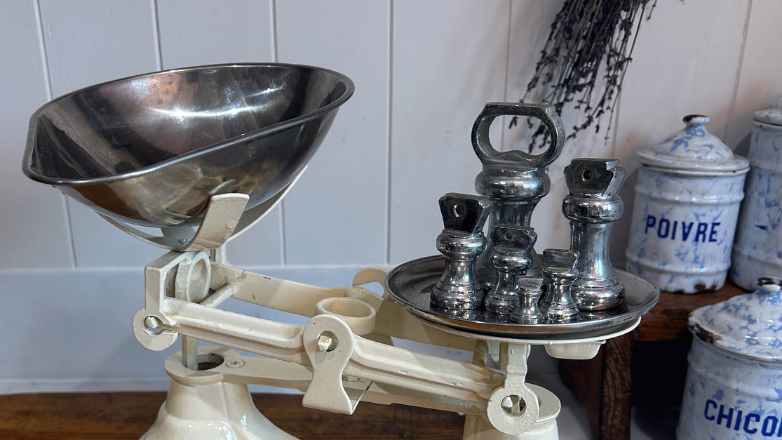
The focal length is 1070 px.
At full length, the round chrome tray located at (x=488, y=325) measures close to 14.3 centimetres.
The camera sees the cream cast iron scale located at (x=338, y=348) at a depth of 60.6 centimetres.
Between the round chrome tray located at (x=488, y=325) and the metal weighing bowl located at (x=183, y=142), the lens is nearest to the round chrome tray.
